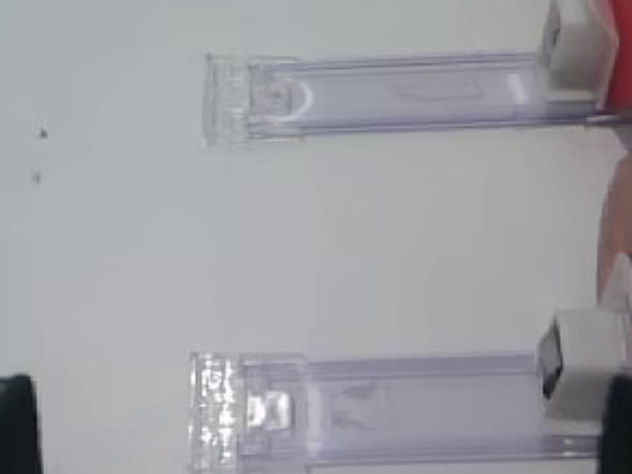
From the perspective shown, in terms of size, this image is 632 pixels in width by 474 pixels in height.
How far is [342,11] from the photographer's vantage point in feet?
1.408

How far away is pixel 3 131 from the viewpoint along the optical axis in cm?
40.3

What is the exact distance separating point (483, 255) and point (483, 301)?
18 millimetres

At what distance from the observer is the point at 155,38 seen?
1.397 ft

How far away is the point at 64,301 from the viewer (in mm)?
363

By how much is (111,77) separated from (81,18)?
0.119ft

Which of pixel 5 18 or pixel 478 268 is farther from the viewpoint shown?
pixel 5 18

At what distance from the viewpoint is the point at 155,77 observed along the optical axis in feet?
1.360

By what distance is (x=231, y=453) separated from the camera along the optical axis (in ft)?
1.089

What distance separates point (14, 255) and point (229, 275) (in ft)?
0.251

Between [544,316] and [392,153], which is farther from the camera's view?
[392,153]

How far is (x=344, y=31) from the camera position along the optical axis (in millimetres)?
423

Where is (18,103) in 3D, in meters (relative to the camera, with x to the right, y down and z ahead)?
(-0.116, -0.052, 0.411)

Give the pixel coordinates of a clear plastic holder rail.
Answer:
(374, 412)

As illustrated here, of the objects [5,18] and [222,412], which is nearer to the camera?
[222,412]

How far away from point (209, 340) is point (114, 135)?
0.314 feet

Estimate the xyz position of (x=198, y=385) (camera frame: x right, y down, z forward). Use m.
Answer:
(-0.038, 0.047, 0.344)

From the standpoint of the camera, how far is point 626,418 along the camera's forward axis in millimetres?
109
